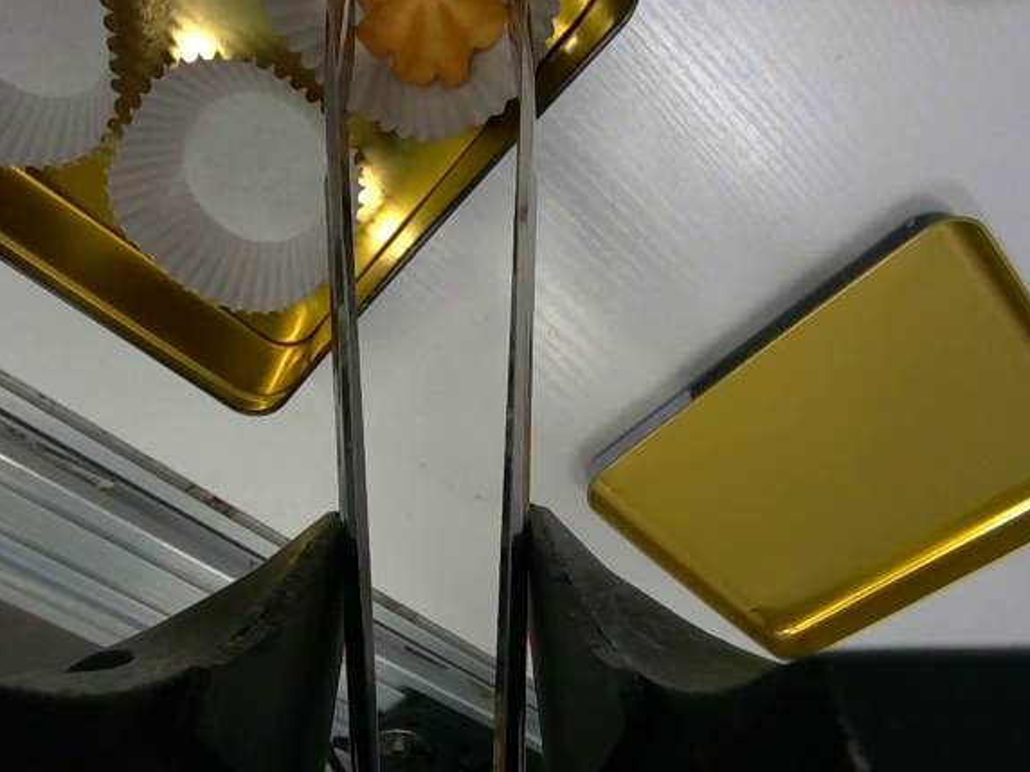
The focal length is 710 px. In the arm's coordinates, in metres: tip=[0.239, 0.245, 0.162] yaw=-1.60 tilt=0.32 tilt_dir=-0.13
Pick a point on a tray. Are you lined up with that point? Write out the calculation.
Tray: pixel (845, 466)
Going straight down, the gripper lands at: (436, 289)
Gap right in the image: about 0.178 m
Gap up in the image: about -0.086 m
Image right, in the arm's axes = (cos(yaw), sin(yaw)) = (cos(-1.60), sin(-1.60)) = (-0.029, -1.000)
Image up, in the arm's axes = (-sin(yaw), cos(yaw)) = (1.000, -0.029)
Move = gap right * image right + gap up * image up = 0.178 * (-0.029, -1.000) + (-0.086) * (1.000, -0.029) = (-0.091, -0.176) m
Target = tip + move = (0.239, 0.245) + (-0.091, -0.176) = (0.148, 0.069) m
Length of the move = sqrt((-0.091)^2 + (-0.176)^2) = 0.198 m
Lined up (within 0.02 m)? 0.198 >= 0.02, so no
